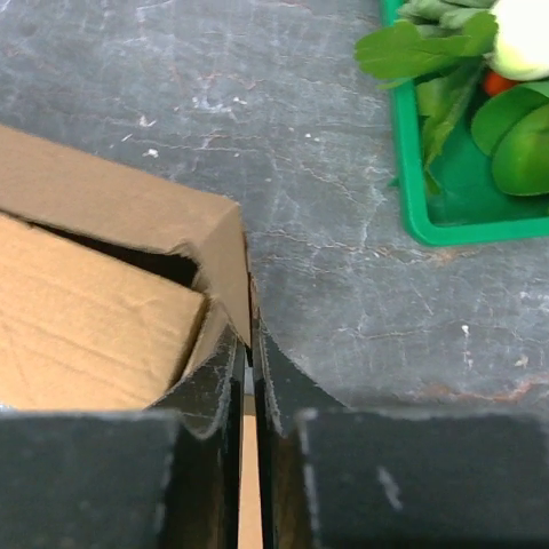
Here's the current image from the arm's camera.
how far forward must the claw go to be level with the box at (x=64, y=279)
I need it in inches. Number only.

0.4

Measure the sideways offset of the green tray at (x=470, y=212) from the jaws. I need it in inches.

right 6.5

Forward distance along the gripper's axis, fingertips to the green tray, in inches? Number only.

6.4

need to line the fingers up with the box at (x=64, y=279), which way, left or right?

left

